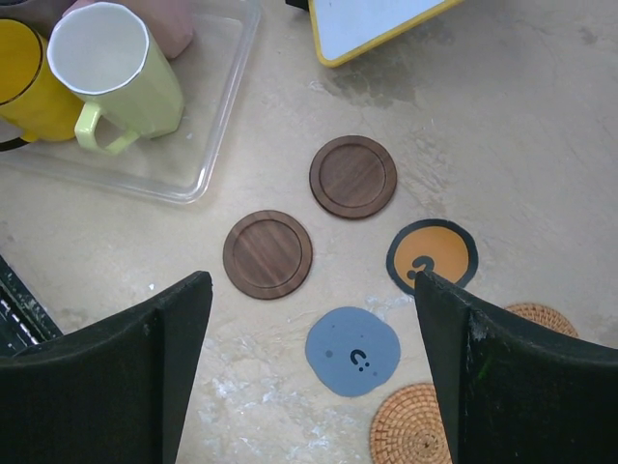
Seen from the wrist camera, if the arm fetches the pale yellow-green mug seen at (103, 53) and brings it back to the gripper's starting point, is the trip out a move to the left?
Yes

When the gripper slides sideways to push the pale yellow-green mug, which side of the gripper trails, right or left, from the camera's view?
Right

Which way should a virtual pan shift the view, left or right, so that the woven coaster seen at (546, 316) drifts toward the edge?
Left

